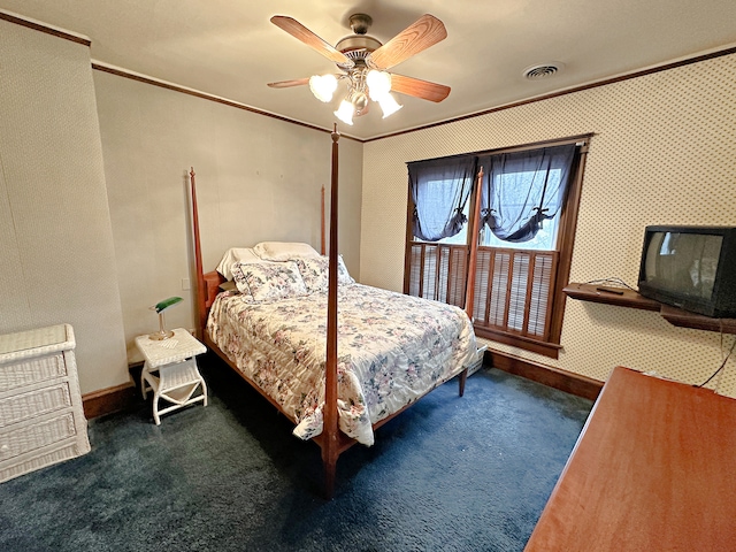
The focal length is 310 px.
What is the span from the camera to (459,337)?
241 cm

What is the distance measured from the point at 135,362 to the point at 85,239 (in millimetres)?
1134

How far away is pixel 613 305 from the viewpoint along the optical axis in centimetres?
222

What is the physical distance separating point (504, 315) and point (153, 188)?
10.8 feet

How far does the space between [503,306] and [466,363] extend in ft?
2.87

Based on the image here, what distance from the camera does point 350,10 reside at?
1599 millimetres

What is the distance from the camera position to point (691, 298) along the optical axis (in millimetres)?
1770

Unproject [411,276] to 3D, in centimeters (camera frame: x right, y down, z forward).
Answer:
(52, 1, 370)

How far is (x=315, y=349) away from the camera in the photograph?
1.69 meters

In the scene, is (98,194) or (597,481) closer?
(597,481)

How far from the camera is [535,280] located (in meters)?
2.77

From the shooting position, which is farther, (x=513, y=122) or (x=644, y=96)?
(x=513, y=122)

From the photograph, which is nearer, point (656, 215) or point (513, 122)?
point (656, 215)

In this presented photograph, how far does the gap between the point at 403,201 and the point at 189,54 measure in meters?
2.36

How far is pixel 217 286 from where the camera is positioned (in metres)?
2.87

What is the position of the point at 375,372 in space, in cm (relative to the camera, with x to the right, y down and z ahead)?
(4, 52, 169)

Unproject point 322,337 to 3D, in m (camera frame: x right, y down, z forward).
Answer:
(-0.26, 0.36, 1.80)

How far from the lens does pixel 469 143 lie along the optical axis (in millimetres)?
3043

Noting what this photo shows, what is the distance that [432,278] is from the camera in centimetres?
351

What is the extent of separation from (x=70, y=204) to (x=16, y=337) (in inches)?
32.4

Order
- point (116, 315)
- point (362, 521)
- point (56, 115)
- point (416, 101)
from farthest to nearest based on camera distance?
1. point (416, 101)
2. point (116, 315)
3. point (56, 115)
4. point (362, 521)

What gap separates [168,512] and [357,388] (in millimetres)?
1066

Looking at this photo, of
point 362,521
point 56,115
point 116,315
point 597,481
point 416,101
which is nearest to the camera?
point 597,481
